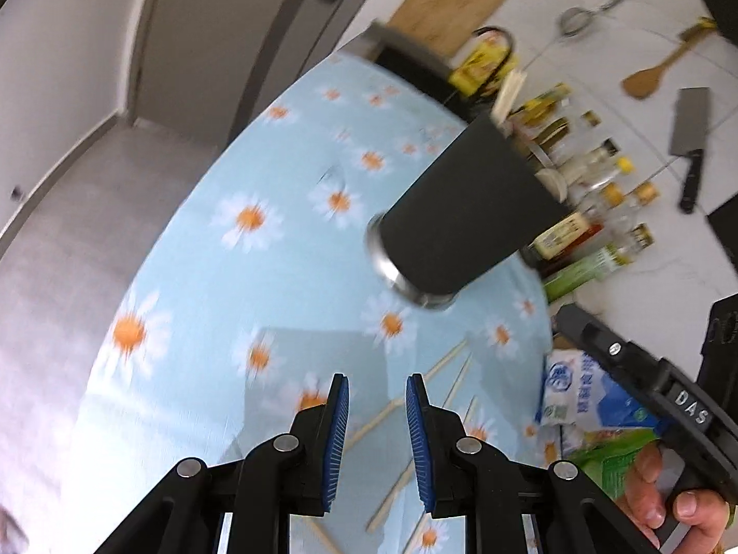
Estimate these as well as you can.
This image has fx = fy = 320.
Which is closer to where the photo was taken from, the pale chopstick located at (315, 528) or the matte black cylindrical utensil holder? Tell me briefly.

The pale chopstick, it seems.

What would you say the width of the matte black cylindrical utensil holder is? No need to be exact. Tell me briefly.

Looks like 10 cm.

